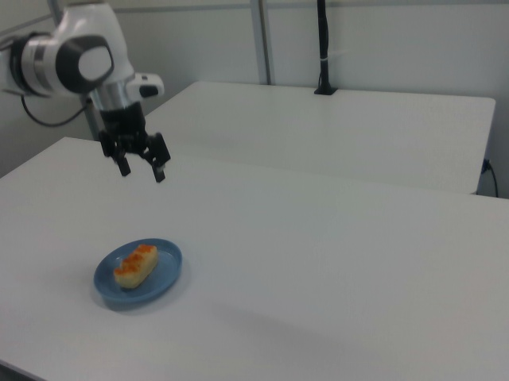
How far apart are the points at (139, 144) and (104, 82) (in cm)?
13.3
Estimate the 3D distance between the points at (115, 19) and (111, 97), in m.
0.130
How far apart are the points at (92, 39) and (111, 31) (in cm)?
5.2
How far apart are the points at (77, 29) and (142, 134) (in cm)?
22.4
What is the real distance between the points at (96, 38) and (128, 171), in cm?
31.1
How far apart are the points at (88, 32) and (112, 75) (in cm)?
8.5
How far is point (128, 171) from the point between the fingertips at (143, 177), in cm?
4.4
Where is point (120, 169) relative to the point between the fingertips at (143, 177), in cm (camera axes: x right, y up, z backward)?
-4.8, 1.6, -0.4
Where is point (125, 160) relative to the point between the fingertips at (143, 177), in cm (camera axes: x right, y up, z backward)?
-4.0, 3.5, -0.9
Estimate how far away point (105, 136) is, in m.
0.954
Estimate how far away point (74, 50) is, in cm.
73.0
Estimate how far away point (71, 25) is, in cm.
75.3
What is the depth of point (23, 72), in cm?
75.4
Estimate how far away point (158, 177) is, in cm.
95.0
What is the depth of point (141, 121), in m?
0.903
